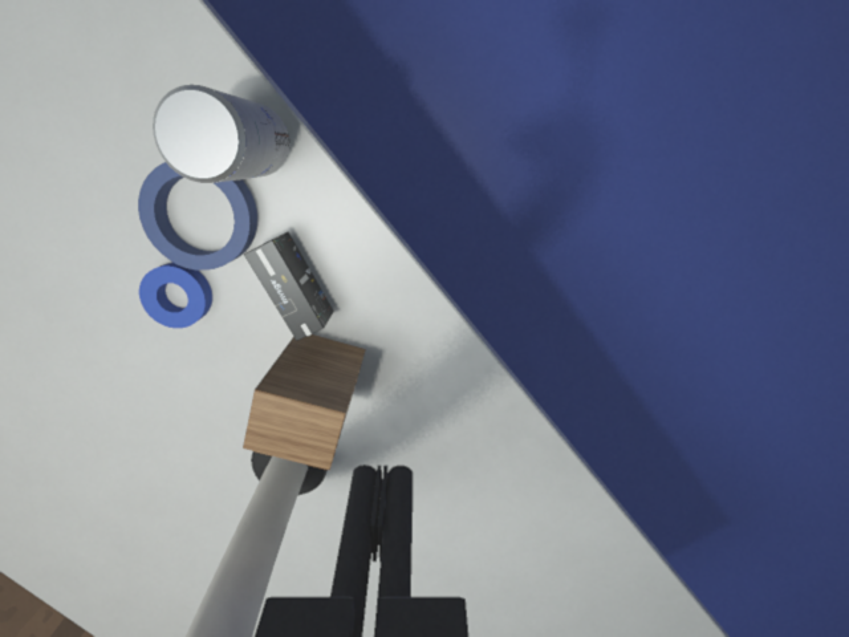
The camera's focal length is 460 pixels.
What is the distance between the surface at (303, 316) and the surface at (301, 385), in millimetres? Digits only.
74
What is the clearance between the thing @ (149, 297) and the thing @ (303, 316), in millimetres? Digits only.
73
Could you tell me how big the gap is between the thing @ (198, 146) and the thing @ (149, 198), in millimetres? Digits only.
5
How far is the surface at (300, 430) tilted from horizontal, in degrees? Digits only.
0
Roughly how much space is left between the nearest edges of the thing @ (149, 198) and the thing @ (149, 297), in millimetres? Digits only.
6
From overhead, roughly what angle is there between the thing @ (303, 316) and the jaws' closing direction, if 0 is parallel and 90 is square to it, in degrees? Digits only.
64
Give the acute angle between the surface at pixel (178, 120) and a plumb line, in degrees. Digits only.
90
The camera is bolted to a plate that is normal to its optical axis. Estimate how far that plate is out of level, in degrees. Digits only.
19
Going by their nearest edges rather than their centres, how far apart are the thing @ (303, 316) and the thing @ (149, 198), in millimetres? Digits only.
9
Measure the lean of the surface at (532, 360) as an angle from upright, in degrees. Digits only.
90
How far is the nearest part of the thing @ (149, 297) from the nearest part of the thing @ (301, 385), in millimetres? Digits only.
95
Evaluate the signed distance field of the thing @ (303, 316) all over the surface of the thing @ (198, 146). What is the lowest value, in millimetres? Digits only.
56
